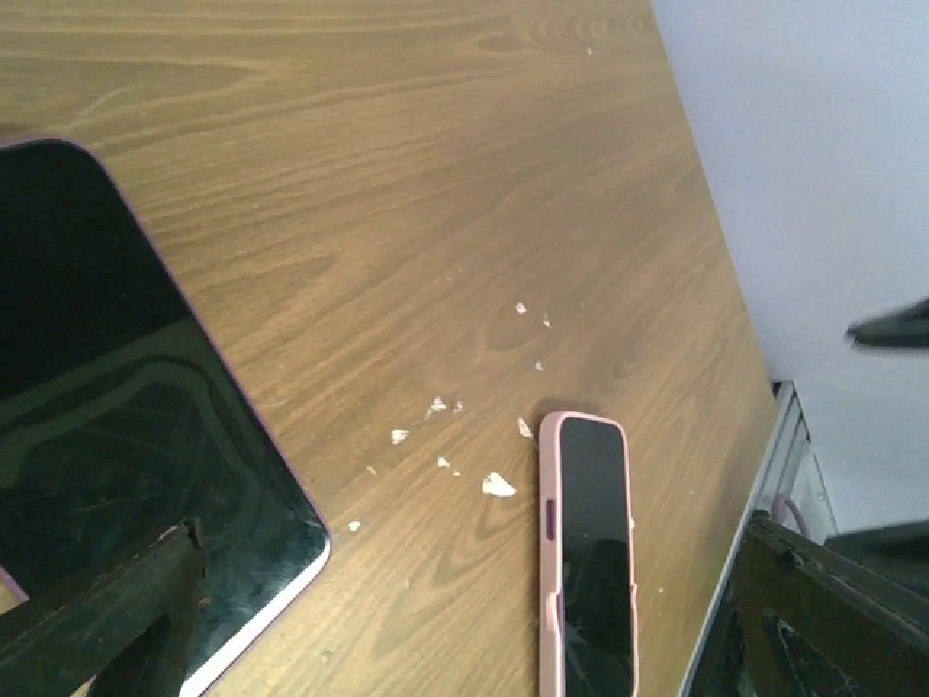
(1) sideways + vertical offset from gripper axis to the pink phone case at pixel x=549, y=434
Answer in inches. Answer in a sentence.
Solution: To line the gripper up with the pink phone case at pixel x=549, y=434 in its own frame, it should move 1.7 inches right and 3.4 inches down.
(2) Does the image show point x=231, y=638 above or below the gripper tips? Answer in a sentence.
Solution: In the image, point x=231, y=638 is below the gripper tips.
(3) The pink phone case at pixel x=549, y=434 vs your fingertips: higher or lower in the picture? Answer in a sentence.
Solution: In the picture, the pink phone case at pixel x=549, y=434 appears higher than the fingertips.
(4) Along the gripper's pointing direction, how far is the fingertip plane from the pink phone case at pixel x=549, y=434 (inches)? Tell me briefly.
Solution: About 6.6 inches.
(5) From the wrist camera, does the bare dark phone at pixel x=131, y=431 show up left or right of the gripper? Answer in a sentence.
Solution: For the bare dark phone at pixel x=131, y=431, it's left.
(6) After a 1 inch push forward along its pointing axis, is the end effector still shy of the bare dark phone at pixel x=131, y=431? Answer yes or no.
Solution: yes
